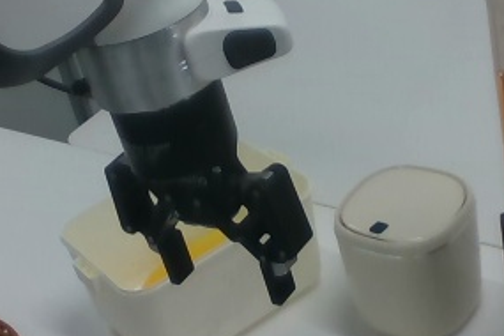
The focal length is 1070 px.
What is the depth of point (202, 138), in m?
0.667
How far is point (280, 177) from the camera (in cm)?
67.9
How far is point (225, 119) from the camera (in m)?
0.680
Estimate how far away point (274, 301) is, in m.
0.729
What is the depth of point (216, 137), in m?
0.674
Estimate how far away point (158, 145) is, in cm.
66.4
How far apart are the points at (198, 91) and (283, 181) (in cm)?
7.9
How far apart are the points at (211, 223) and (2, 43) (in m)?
0.221
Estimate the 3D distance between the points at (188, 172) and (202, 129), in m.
0.029
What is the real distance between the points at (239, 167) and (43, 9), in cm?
19.0
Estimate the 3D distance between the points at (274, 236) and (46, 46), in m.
0.205
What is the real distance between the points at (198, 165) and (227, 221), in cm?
4.8
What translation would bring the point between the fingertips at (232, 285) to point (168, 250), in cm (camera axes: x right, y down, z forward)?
-4.6, -2.5, 0.7
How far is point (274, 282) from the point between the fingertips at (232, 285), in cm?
5.3
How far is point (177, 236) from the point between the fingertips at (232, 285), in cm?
5.4
